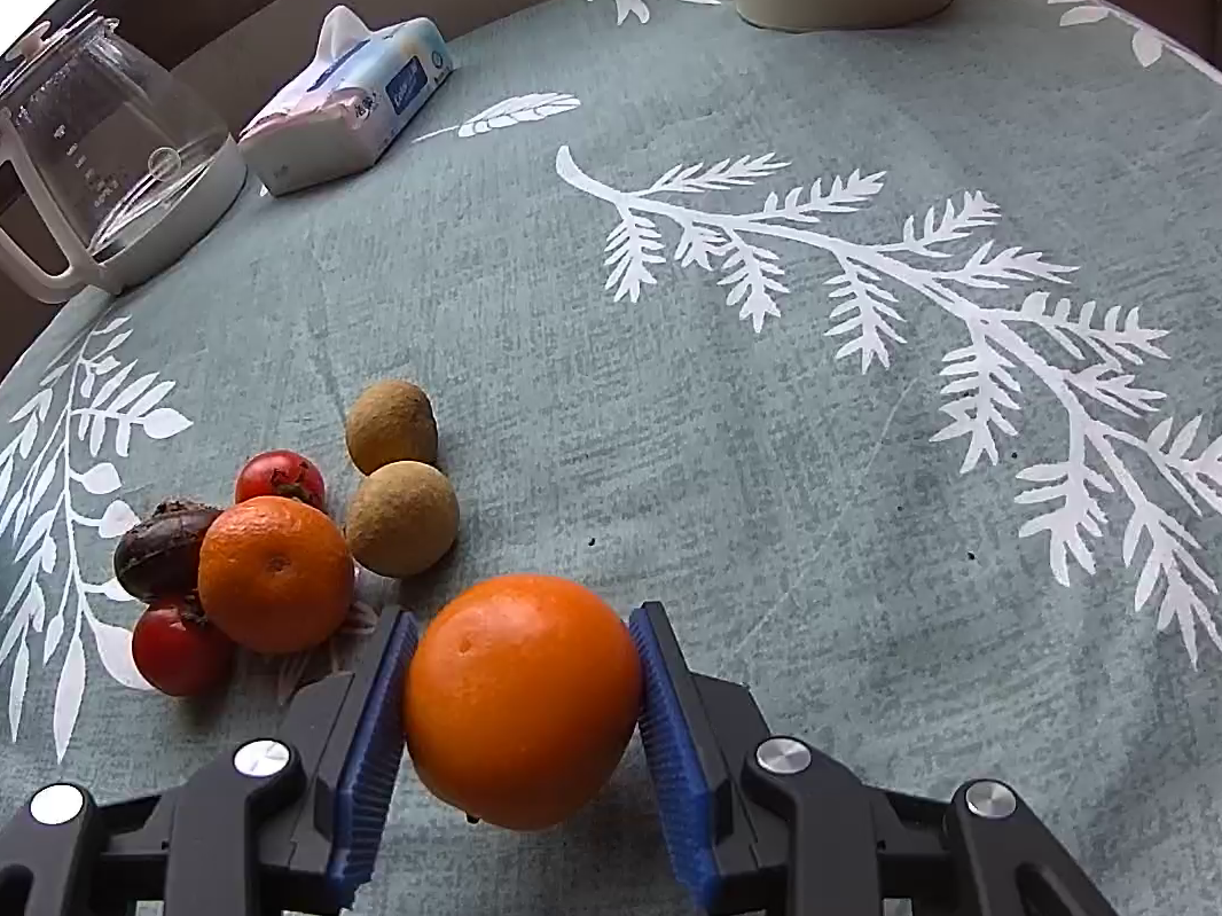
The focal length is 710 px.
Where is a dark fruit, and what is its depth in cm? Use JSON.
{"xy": [156, 558], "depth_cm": 17.2}
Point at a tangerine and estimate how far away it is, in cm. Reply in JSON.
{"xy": [525, 682], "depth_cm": 9.4}
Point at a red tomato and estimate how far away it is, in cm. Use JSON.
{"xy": [181, 657], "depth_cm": 16.4}
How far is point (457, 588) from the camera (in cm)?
16.3
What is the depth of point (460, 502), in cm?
18.2
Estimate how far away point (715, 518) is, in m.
0.145
